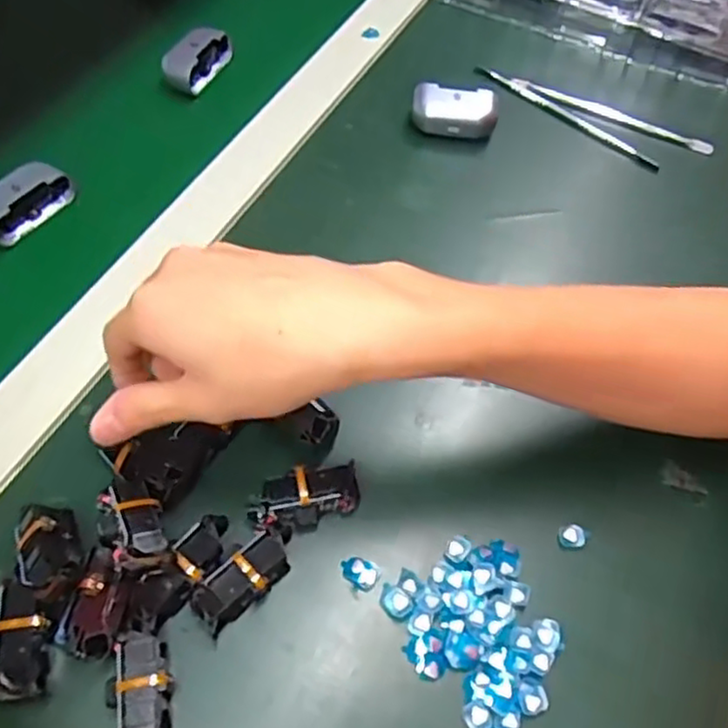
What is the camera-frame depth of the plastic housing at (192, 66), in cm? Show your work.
Edges: (170, 86), (224, 32)
Actual span across the line of sight ~ 5.6 cm
Span in the image = sqrt((224 - 170)**2 + (86 - 32)**2) = 76 px
Focal length ~ 690 px
Depth = focal length * actual span / span in the image = 690 * 5.6 / 76 = 50.8 cm
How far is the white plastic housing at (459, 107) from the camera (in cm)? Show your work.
Edges: (411, 107), (498, 116)
Actual span across the line of sight ~ 6.1 cm
Span in the image = sqrt((498 - 411)**2 + (116 - 107)**2) = 87 px
Depth = focal length * actual span / span in the image = 690 * 6.1 / 87 = 48.4 cm
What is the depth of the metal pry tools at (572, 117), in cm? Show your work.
Edges: (475, 70), (711, 154)
Actual span across the line of sight ~ 18.5 cm
Span in the image = sqrt((711 - 475)**2 + (154 - 70)**2) = 251 px
Depth = focal length * actual span / span in the image = 690 * 18.5 / 251 = 50.9 cm
